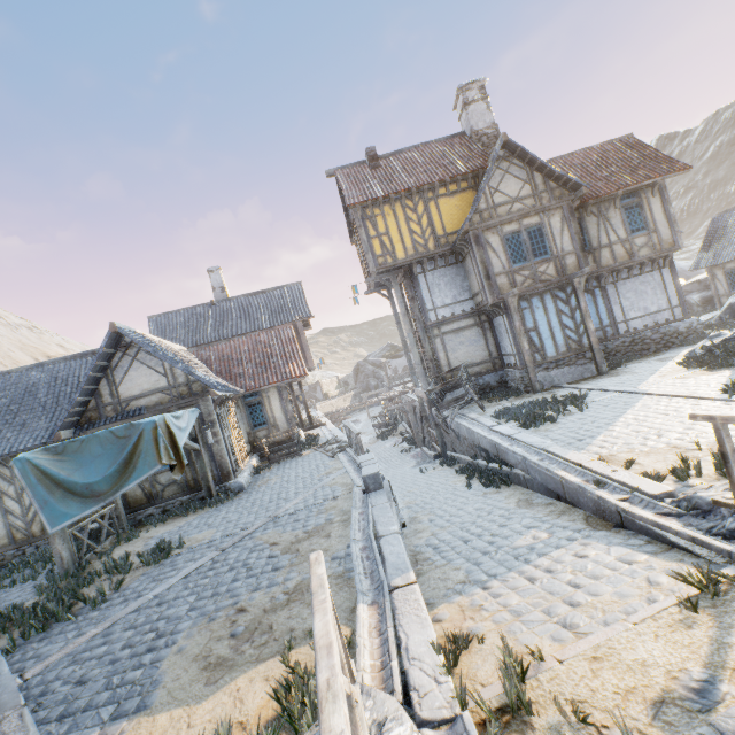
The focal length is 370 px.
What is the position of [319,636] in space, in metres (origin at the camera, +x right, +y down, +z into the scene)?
(-0.28, 1.57, 2.15)

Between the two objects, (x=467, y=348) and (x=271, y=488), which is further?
(x=467, y=348)

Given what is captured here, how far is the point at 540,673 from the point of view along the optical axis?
9.50 ft

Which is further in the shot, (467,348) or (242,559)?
(467,348)

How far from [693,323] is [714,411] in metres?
11.3

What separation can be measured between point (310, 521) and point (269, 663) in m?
3.82

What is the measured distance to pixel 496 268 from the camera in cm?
1488

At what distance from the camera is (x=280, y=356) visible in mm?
18828

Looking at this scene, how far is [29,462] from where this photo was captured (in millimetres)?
8391

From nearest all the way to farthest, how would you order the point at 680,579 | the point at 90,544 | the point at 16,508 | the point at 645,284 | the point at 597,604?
the point at 680,579, the point at 597,604, the point at 90,544, the point at 16,508, the point at 645,284

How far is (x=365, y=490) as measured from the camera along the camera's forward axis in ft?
26.6

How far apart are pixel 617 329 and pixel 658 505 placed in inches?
556

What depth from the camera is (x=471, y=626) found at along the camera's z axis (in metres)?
3.89

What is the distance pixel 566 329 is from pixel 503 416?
565cm

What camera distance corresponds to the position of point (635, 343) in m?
16.0

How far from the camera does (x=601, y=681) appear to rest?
2.70m

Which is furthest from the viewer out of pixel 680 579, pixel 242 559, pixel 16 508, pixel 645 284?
pixel 645 284

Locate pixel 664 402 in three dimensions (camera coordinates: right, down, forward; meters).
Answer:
(7.21, 0.85, 8.92)

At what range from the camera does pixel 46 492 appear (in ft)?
27.6

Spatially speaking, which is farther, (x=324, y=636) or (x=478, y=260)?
(x=478, y=260)

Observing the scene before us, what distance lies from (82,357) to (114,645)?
12.3m

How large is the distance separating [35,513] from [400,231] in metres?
17.0

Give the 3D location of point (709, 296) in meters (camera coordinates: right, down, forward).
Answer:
(23.05, -4.77, 24.80)
